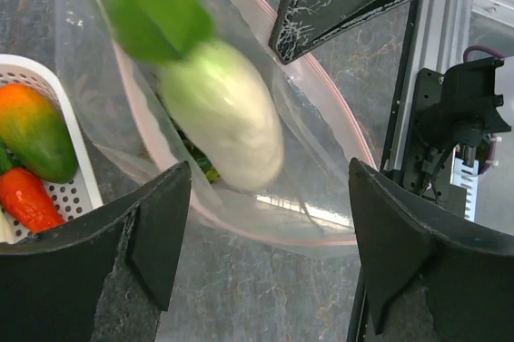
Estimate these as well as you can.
Question: how far is the hand from the white plastic lattice basket seen at (77, 197) at the finger tips
Use a full sentence.
Answer: Right now, the white plastic lattice basket seen at (77, 197) is 351 mm from the gripper tips.

Question: Which way, and how far, should the hand shift sideways to be centered on the red chili seen at (24, 199)? Use a full sentence.
Answer: Measured left/right from the fingertips, the red chili seen at (24, 199) sits 257 mm left.

Question: my fingertips and the glossy orange-green oval fruit seen at (28, 123), less than 450 mm apart?
Answer: Yes

Question: In the approach direction, what's the distance between the fingertips and the red chili seen at (24, 199)? Use a full sentence.
Answer: For the fingertips to be even with the red chili seen at (24, 199), the arm must advance 95 mm.

